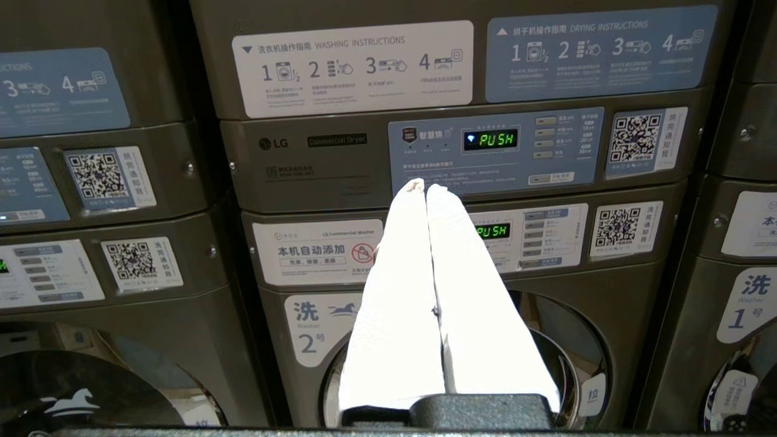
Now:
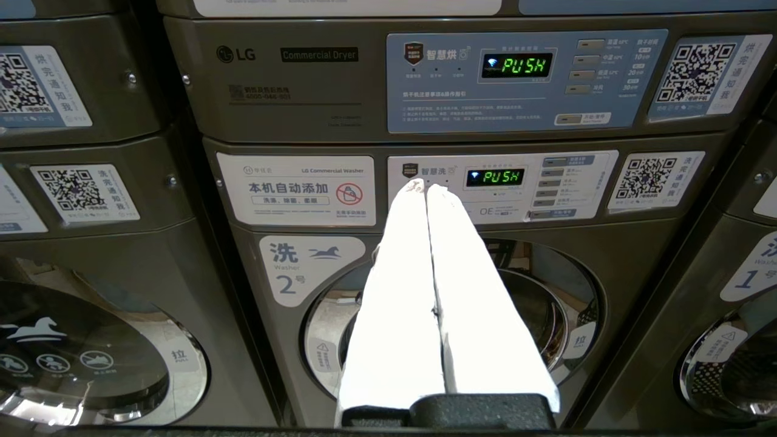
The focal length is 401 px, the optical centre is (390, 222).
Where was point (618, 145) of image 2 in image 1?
[586, 199]
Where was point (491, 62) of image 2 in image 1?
[470, 138]
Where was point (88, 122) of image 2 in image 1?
[154, 203]
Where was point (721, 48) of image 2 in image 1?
[650, 119]
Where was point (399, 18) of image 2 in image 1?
[396, 110]
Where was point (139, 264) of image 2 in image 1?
[177, 329]
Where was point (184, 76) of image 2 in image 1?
[231, 163]
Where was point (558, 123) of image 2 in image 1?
[532, 183]
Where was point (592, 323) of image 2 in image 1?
[601, 374]
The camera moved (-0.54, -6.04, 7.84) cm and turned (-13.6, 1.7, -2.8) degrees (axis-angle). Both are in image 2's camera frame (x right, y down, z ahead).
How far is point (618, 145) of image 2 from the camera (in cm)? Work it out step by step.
Same point in image 1: (586, 199)
Lens distortion: small
Corrected for the turn = (586, 199) rotated by (13.6, -1.7, 2.8) degrees = (582, 111)
Shift in x = 582 - 618 = -36 px
Pixels from centre = 582 - 390 = 192 px
Depth = (focal length * move right - pixels from centre * move ahead) / shift = (401 * (-0.54) - 192 * 7.84) / (-36) = (-216.54 - 1505.28) / (-36) = -1721.82 / (-36) = 47.8 cm
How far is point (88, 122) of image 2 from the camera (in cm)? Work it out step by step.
Same point in image 1: (154, 203)
Lens distortion: small
Corrected for the turn = (154, 203) rotated by (13.6, -1.7, 2.8) degrees = (130, 91)
Shift in x = 130 - 88 = 42 px
Pixels from centre = 130 - 390 = -260 px
Depth = (focal length * move right - pixels from centre * move ahead) / shift = (401 * (-0.54) - (-260) * 7.84) / 42 = (-216.54 - (-2038.4)) / 42 = 1821.86 / 42 = 43.4 cm
